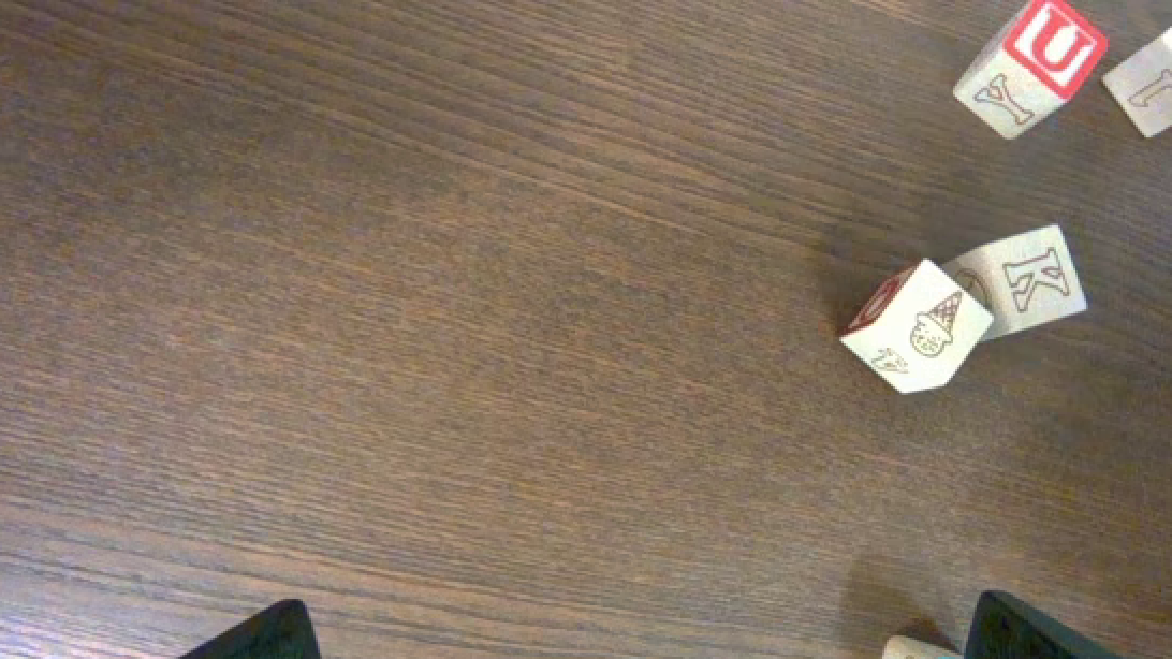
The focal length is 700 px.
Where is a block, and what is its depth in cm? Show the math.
Pixel: (919, 325)
Edge pixels: (880, 373), (955, 284)
Apparent span = √((955 - 880)² + (373 - 284)²) = 116 px
Actual span ≈ 3.7 cm
Distance = focal length · actual span / apparent span = 700 · 3.7 / 116 = 22.3 cm
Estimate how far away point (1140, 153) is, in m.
0.273
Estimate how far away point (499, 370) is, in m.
0.233
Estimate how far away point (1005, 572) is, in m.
0.247
